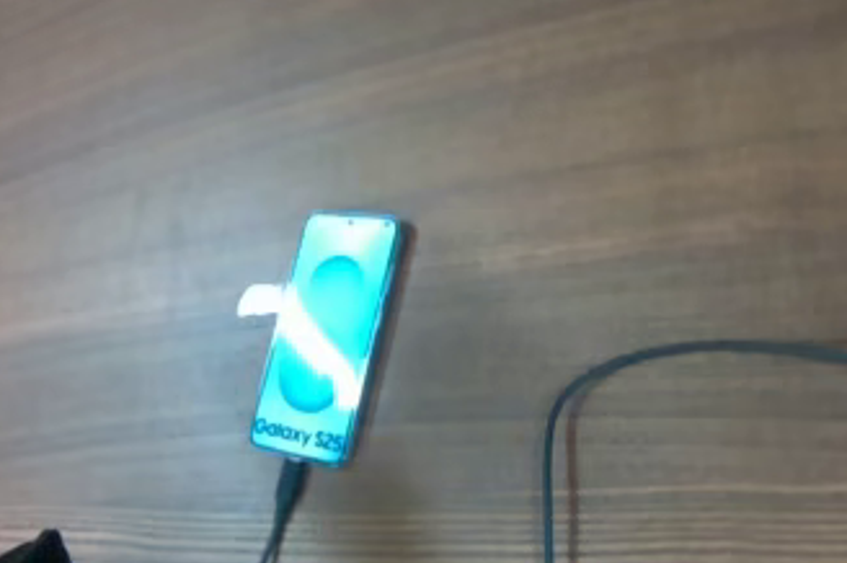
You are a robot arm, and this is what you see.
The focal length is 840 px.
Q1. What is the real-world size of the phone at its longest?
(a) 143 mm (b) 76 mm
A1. (a)

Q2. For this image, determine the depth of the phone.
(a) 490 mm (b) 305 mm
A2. (a)

